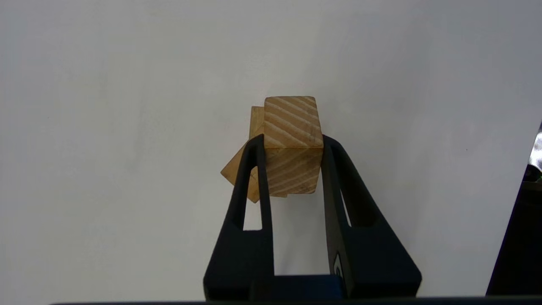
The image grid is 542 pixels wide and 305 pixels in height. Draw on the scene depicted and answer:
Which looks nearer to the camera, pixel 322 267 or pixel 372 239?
pixel 372 239

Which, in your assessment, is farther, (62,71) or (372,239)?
(62,71)

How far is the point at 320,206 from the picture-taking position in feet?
0.679

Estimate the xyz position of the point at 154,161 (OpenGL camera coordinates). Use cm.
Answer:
(-9.6, -0.4, -21.7)

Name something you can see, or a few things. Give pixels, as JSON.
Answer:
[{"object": "rectangular building block", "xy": [291, 144]}]

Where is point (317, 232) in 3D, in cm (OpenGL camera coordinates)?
(3.2, -5.8, -20.8)

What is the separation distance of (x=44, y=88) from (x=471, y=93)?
1.096 ft

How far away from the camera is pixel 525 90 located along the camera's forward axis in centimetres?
19.6

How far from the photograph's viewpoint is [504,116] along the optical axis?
0.647 ft

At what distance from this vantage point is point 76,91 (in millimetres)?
220

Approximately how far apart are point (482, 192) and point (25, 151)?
363 mm

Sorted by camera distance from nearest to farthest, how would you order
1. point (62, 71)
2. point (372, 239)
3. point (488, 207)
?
point (372, 239), point (488, 207), point (62, 71)

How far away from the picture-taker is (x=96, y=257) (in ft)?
0.730

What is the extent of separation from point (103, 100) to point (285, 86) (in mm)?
147

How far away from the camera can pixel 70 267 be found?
0.225 metres

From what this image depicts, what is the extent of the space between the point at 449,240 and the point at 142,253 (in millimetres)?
238

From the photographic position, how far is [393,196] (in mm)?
204

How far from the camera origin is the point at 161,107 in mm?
215
